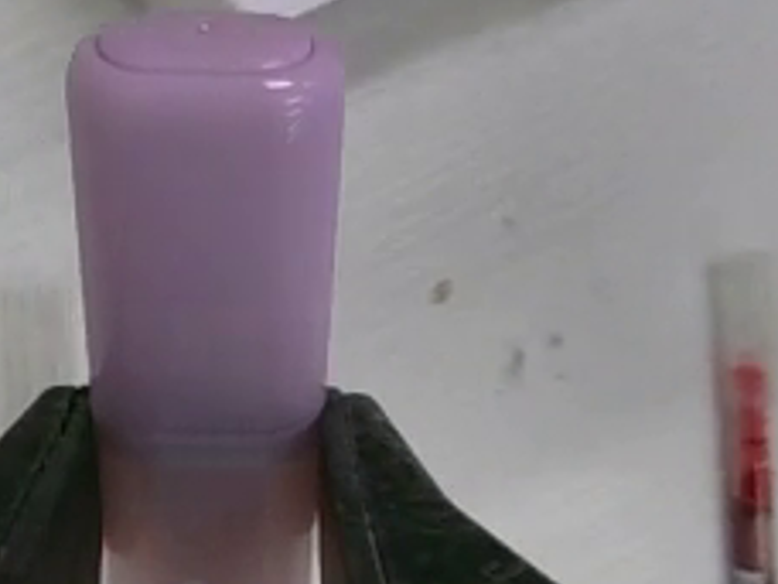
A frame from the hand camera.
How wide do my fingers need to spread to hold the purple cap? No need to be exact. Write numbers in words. Two centimetres.
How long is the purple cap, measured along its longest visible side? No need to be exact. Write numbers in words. Four centimetres.
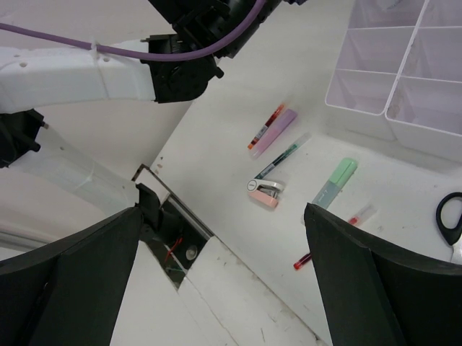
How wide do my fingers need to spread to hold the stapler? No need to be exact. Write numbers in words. Four centimetres.
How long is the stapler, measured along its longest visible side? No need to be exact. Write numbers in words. Six centimetres.
